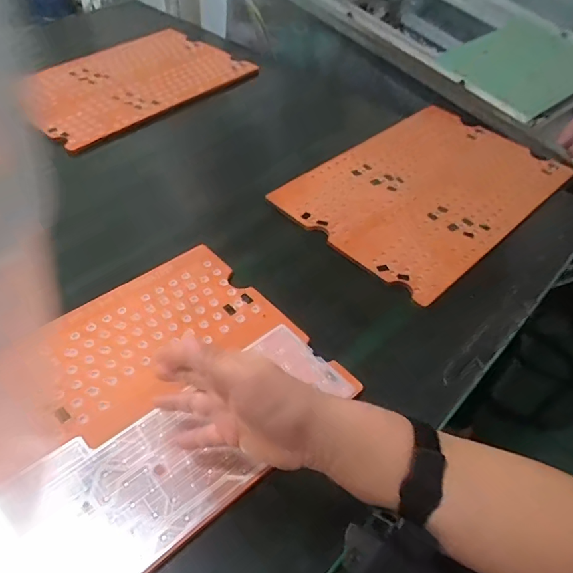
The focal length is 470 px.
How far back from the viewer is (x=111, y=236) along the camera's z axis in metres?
0.58

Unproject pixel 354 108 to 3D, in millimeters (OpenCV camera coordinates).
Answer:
(160, -420, 1136)

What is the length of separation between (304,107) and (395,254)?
2.605ft

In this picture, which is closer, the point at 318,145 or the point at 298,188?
the point at 298,188

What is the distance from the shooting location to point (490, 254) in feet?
2.04

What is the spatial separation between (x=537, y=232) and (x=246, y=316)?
414 mm

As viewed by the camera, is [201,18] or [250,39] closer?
[250,39]

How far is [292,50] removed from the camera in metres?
1.16

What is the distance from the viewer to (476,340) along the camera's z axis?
0.52m

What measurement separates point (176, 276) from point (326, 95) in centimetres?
81.1

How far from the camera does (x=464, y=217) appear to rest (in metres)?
0.66

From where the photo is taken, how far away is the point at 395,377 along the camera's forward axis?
507 millimetres

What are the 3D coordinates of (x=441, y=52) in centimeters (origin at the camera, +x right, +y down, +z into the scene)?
(43.9, -66.1, 137.6)

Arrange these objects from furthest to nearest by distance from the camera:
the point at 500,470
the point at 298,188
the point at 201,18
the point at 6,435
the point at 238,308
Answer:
the point at 201,18, the point at 298,188, the point at 238,308, the point at 6,435, the point at 500,470

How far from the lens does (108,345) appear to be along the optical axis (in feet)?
1.59

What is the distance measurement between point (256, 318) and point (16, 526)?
0.29 metres

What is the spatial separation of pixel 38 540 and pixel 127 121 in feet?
2.12

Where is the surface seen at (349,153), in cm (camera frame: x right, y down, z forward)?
(9.9, -20.9, 75.4)

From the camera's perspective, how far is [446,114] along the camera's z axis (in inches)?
33.30

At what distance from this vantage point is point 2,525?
1.188 feet

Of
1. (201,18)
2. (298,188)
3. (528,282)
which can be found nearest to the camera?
(528,282)

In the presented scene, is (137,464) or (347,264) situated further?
(347,264)

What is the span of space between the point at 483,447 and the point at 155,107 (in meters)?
0.75
